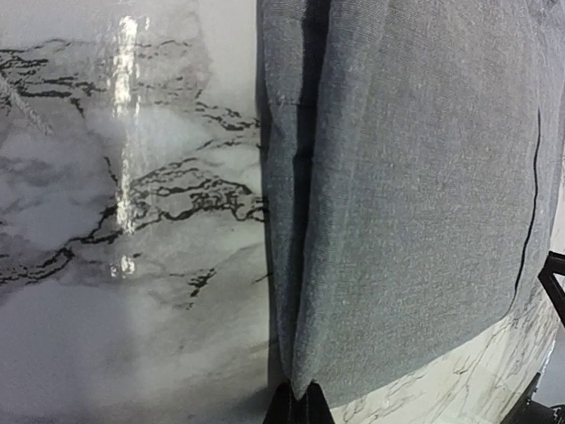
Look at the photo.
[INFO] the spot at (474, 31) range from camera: 4.5in
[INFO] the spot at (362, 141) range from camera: 3.5in
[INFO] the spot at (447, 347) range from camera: 5.9in
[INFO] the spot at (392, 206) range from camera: 4.0in
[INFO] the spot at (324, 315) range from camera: 3.6in
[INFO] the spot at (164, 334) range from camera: 2.8in
